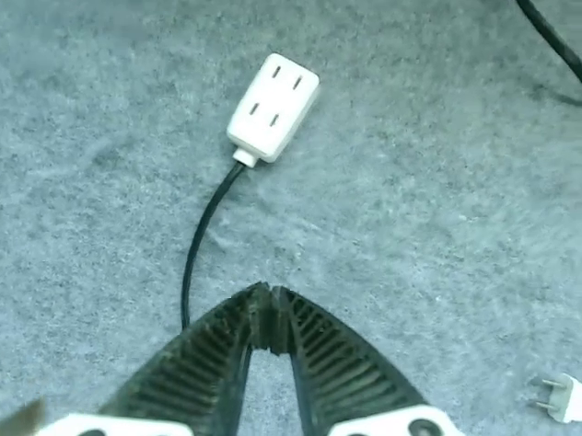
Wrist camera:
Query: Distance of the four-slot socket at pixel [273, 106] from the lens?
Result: I'd estimate 217 millimeters.
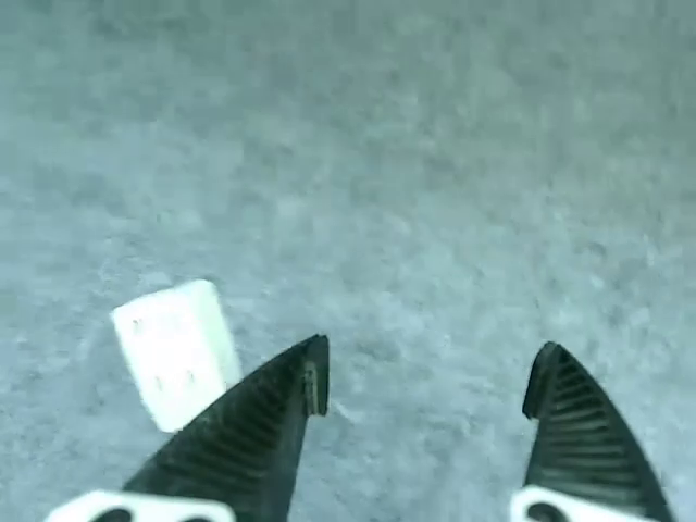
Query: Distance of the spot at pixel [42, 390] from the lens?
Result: I'd estimate 199 millimeters.
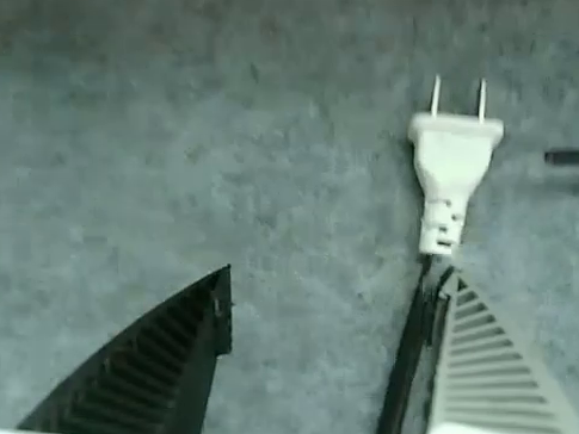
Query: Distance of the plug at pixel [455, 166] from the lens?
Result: I'd estimate 150 millimeters.
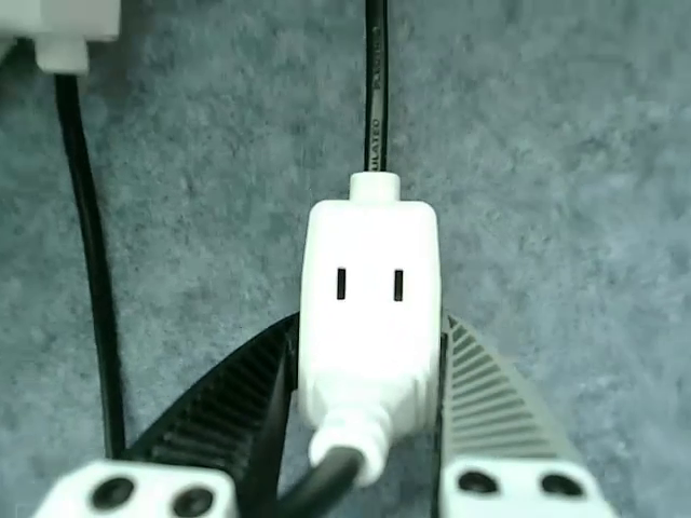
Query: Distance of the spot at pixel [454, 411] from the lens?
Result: I'd estimate 91 millimeters.
